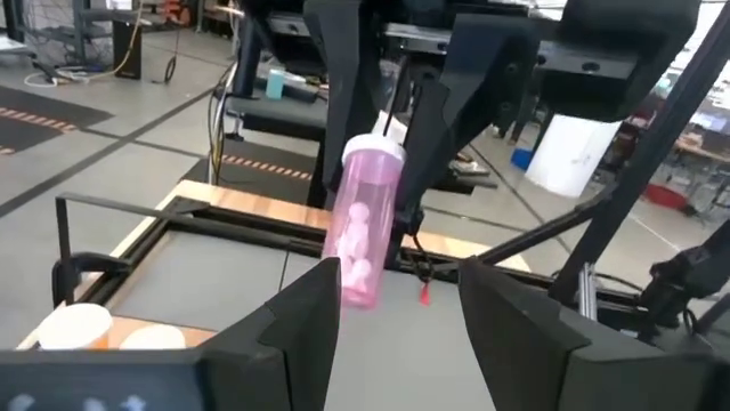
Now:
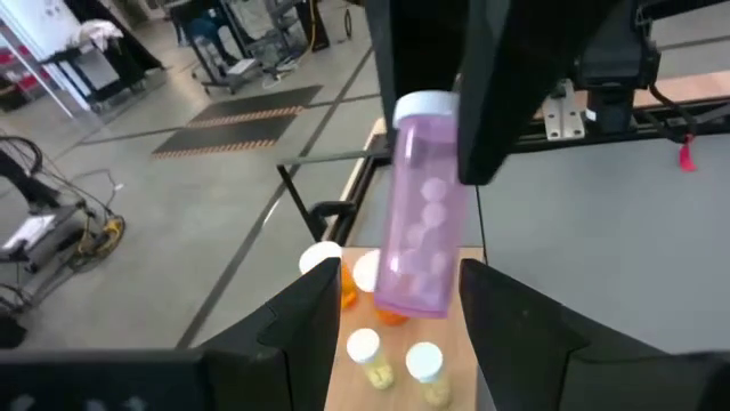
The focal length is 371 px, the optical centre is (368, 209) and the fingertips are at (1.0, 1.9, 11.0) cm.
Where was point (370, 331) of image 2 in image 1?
out of view
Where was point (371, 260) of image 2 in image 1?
[163, 337]
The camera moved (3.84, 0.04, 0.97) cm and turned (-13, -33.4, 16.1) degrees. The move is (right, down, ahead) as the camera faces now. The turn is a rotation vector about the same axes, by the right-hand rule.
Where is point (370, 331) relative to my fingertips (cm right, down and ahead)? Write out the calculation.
In image 1: out of view, so can't triangulate
Estimated depth ~ 29.1 cm
Right of the camera = (x - centre x) * depth / focal length = (370 - 368) * 29.1 / 371 = 0.2 cm
Down from the camera = (y - centre y) * depth / focal length = (331 - 209) * 29.1 / 371 = 9.6 cm
From the fingertips = (right, down, depth) - fingertips = (0.2, 9.6, 29.1) - (1.0, 1.9, 11.0) = (-0.8, 7.7, 18.1) cm
Is that point where the fingertips would close? no
